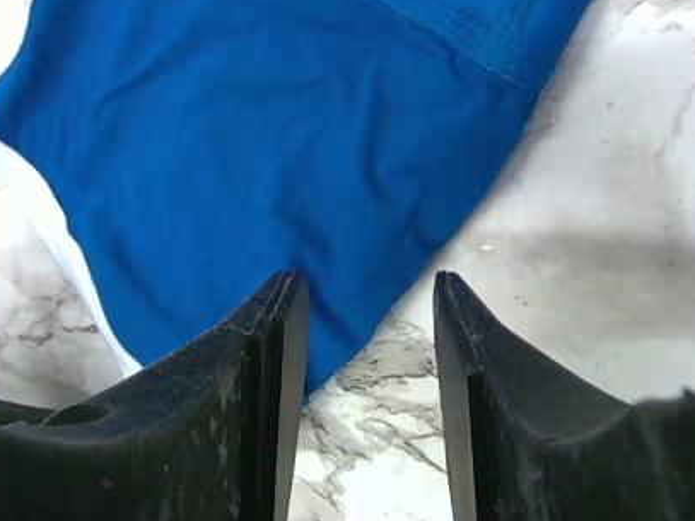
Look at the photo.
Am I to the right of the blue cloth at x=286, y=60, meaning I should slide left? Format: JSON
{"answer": true}
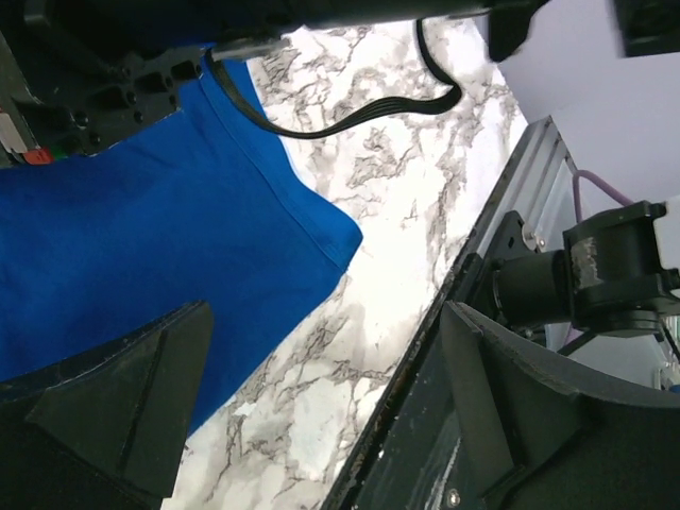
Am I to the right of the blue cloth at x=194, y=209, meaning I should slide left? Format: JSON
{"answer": true}
